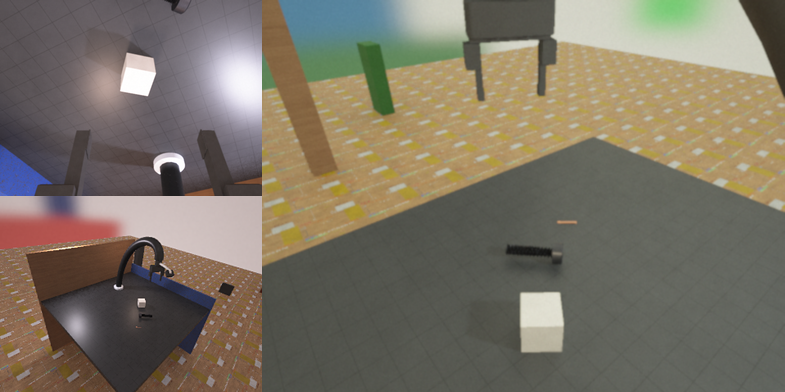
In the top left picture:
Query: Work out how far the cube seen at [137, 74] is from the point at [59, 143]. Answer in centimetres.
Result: 33.9
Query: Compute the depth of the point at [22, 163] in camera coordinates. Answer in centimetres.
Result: 66.9
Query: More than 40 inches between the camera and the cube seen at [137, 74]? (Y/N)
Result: N
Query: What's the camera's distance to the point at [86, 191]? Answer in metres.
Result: 0.784
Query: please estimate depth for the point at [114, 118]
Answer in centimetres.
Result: 55.8
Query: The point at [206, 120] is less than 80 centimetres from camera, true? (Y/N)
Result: Y
